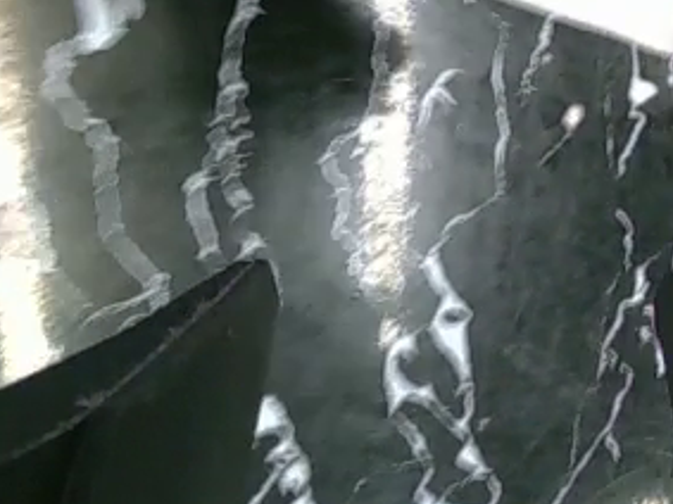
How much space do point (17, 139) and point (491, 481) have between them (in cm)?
16.7

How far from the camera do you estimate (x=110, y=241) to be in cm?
23.9

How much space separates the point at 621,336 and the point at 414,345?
0.212ft

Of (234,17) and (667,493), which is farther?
(667,493)

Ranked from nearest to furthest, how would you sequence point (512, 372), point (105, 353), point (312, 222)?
1. point (105, 353)
2. point (312, 222)
3. point (512, 372)

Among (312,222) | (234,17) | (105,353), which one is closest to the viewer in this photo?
(105,353)

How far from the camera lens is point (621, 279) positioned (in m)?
0.267

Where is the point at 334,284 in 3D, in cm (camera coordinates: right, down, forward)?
(0.0, 0.8, 25.3)

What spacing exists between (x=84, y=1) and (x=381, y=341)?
0.117 metres

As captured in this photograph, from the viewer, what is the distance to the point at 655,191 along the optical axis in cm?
25.7

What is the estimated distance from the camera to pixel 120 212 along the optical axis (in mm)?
237

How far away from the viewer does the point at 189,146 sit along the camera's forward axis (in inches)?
9.19

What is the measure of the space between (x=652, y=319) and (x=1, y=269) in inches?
7.09

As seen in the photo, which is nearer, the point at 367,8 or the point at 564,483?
the point at 367,8

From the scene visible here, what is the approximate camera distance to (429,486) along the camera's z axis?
0.932 ft

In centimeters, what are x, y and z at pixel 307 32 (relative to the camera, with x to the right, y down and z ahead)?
(-0.7, -5.4, 22.6)

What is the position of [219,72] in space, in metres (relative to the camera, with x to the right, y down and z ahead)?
(-0.028, -0.043, 0.227)

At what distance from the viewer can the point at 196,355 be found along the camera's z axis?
0.111 m

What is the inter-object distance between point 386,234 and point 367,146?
25mm

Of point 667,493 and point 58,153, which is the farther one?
point 667,493

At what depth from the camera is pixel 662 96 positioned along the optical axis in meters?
0.245

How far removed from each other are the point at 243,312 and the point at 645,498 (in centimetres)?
21.4

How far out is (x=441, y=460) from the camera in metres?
0.281
